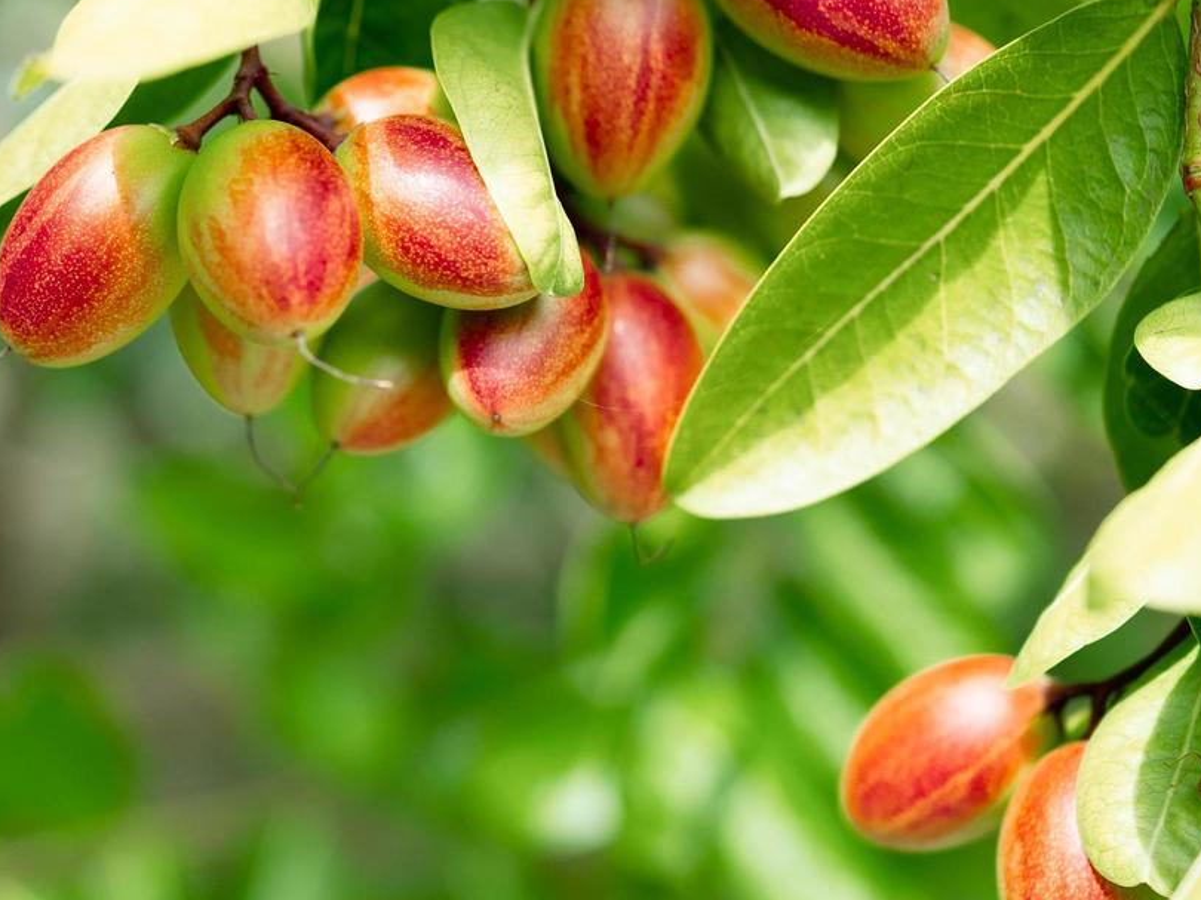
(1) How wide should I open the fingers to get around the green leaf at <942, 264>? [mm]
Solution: 20 mm
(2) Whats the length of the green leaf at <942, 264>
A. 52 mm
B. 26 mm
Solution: A. 52 mm
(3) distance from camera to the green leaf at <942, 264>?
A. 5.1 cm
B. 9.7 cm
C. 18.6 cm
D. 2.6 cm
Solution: C. 18.6 cm
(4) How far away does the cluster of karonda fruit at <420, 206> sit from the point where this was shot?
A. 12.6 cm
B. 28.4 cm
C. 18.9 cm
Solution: C. 18.9 cm
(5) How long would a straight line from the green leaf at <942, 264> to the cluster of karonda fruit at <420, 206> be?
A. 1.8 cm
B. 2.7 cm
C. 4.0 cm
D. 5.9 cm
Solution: C. 4.0 cm
